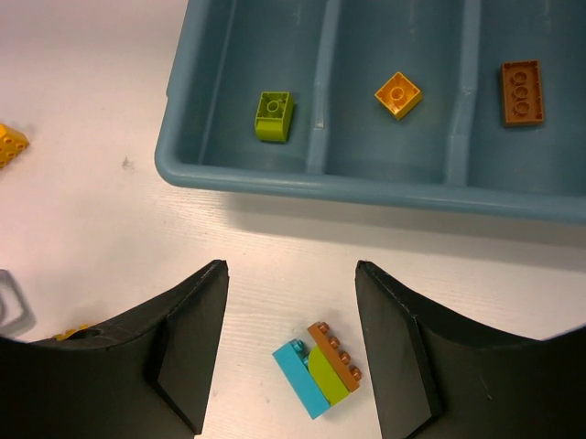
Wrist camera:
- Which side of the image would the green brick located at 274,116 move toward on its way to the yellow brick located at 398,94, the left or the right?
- Right.
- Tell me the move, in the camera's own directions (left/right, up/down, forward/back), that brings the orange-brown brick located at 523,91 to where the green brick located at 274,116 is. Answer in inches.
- 9.5 inches left, 0.6 inches down and 1.4 inches forward.
